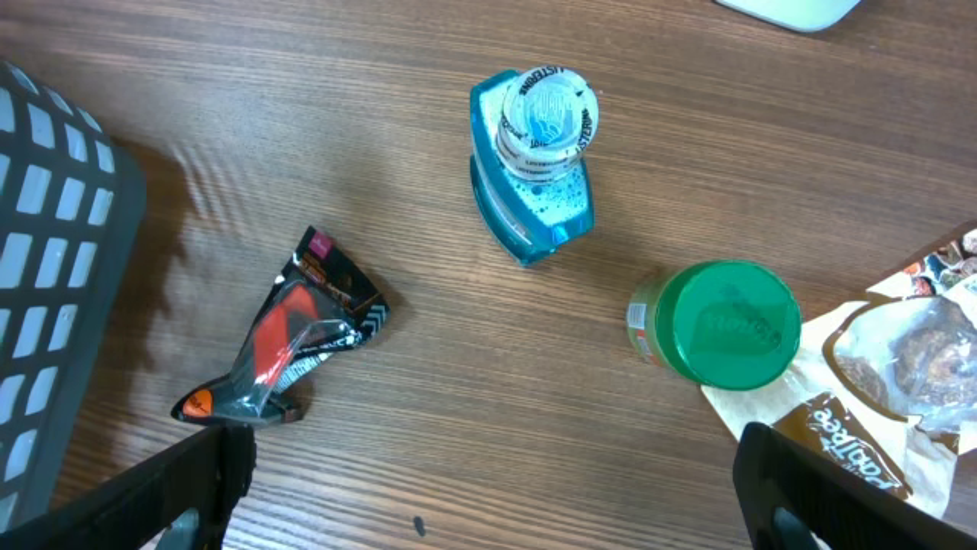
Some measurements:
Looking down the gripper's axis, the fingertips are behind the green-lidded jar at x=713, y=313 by 0.141 m.
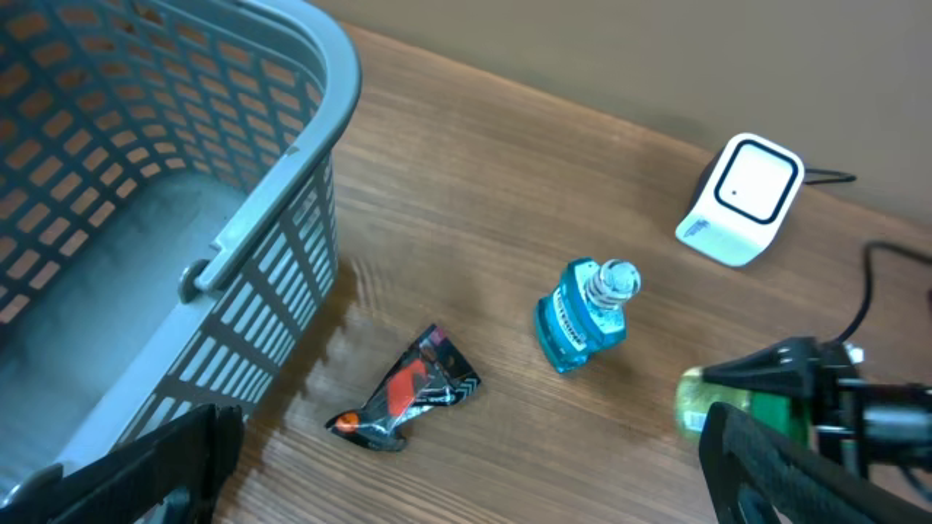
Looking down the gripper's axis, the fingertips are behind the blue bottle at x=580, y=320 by 0.257 m.
